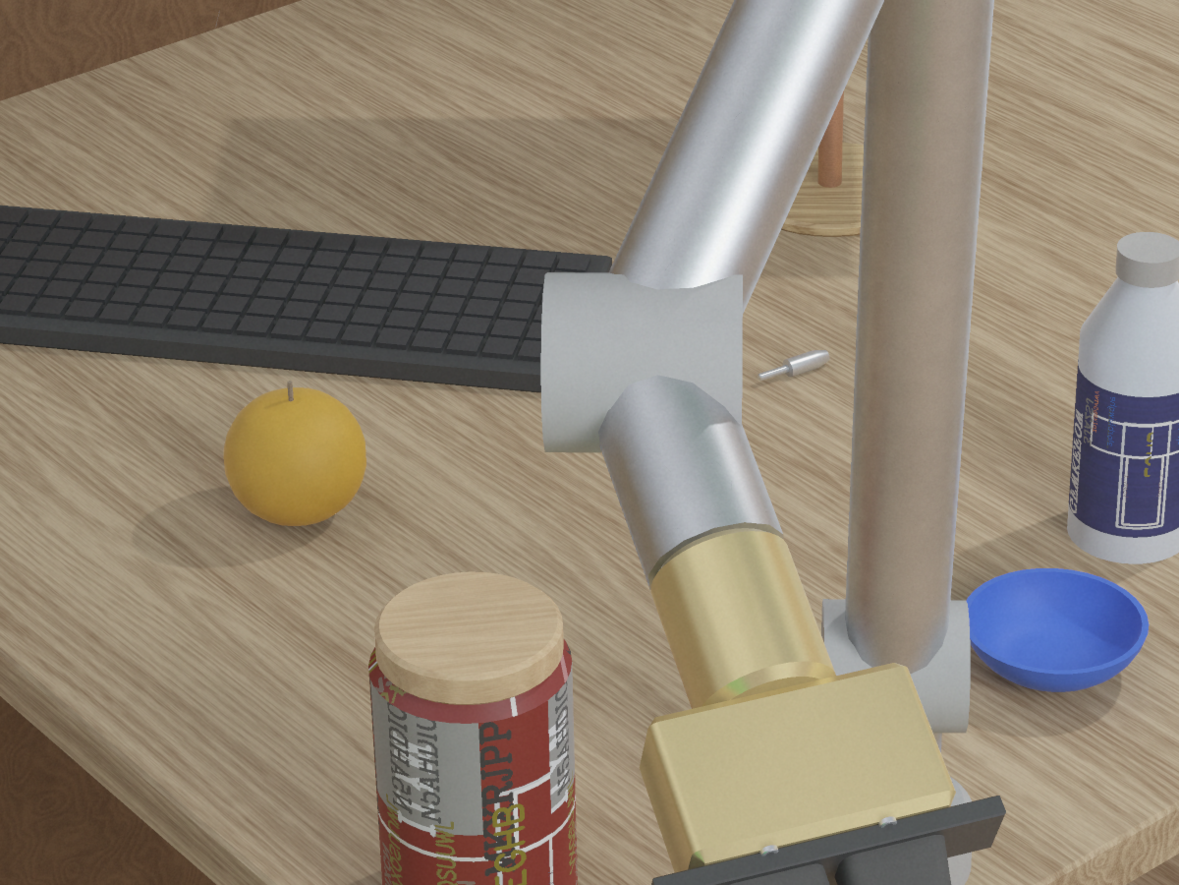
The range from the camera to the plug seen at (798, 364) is 1.79 m.
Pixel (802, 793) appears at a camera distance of 0.93 m.
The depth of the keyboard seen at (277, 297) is 1.84 m.
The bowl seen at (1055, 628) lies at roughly 1.59 m from the camera.
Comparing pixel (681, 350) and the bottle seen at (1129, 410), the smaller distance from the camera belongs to pixel (681, 350).
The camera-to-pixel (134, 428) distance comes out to 1.76 m.
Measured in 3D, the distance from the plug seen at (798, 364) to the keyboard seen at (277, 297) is 0.28 m.
